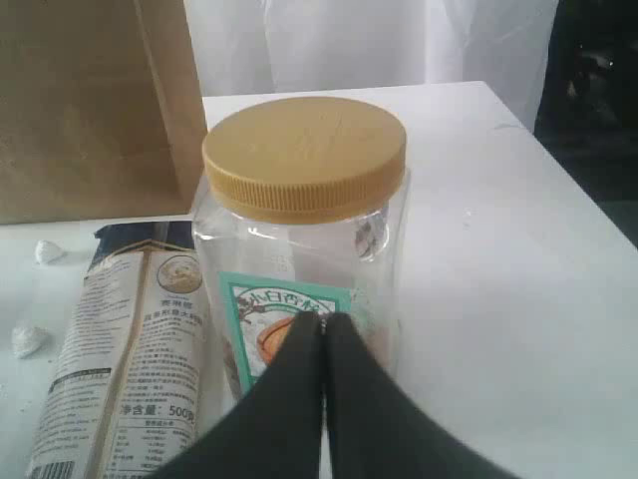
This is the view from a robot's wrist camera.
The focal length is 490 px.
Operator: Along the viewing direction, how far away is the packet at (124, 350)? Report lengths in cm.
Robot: 28.6 cm.
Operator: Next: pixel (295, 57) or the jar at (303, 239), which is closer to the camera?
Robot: The jar at (303, 239).
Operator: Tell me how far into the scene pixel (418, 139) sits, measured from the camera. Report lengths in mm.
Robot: 562 mm.
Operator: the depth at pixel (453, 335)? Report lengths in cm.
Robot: 32.3 cm.
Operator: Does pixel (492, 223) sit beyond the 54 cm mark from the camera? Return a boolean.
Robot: False
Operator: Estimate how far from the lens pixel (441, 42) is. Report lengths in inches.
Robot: 28.2 in.
